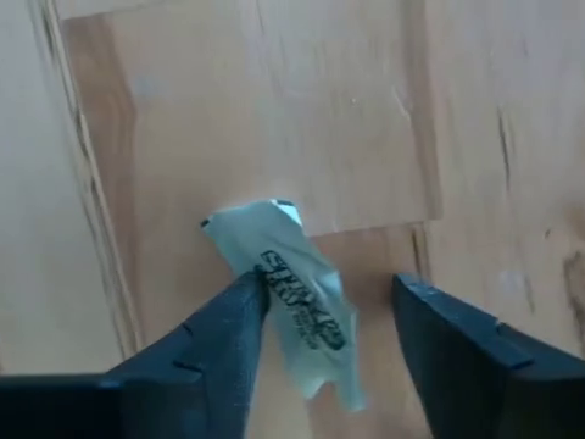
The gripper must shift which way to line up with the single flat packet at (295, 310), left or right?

left

